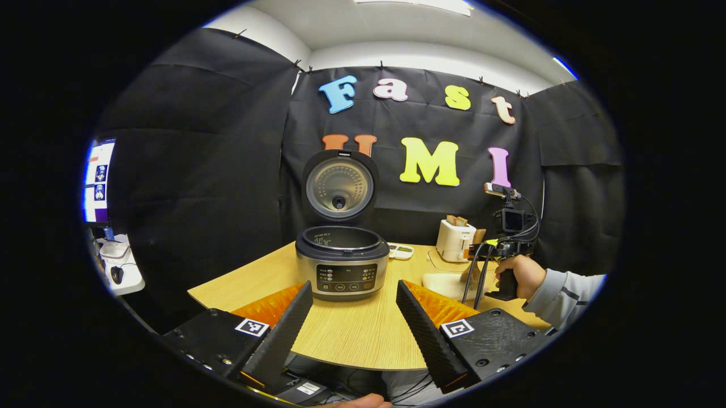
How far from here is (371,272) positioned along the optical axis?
33.9cm

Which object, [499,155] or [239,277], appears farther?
[499,155]

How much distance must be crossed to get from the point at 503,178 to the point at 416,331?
3.555 feet

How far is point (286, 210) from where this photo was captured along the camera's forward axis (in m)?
0.991

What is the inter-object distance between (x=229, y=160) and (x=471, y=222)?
1268 millimetres

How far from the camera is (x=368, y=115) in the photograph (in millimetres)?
913

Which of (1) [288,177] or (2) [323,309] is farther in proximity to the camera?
(1) [288,177]

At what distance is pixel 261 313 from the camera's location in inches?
3.27

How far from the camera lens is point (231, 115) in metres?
0.576

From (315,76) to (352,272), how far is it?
1375 millimetres

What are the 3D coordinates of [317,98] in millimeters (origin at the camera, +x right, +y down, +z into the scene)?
(-289, -787, 936)

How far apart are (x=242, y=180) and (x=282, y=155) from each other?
321 mm

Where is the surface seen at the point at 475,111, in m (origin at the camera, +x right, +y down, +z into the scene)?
(0.711, -0.678, 0.822)

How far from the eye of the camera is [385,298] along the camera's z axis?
378 millimetres

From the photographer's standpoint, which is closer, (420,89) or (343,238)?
(343,238)

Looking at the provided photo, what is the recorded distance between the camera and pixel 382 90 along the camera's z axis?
89.2cm

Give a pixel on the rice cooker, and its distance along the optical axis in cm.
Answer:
(342,263), 32.0 cm

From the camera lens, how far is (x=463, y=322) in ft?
0.216
